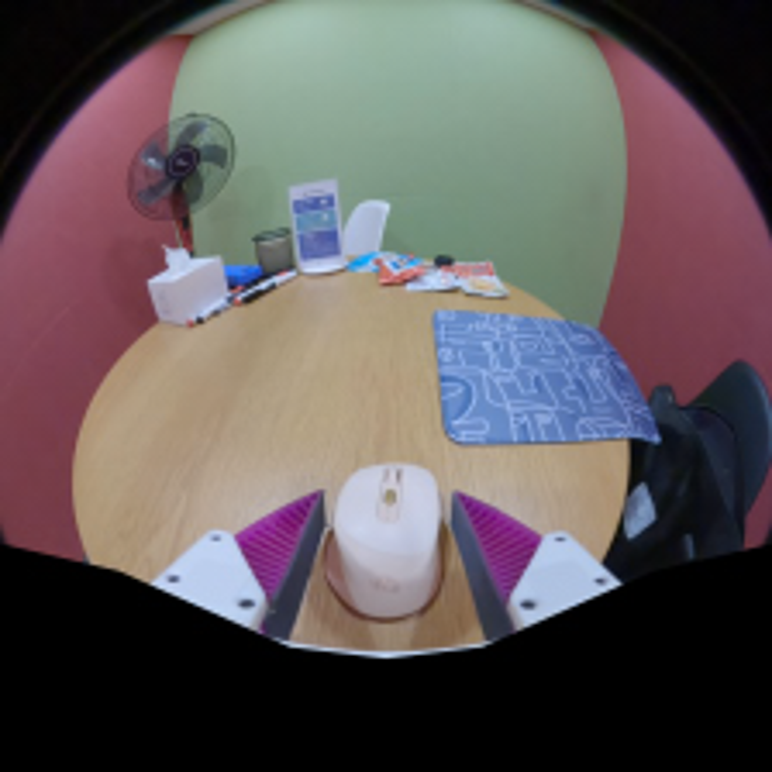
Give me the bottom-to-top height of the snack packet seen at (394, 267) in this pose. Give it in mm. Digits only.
36
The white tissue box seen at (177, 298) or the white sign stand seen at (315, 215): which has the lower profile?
white tissue box
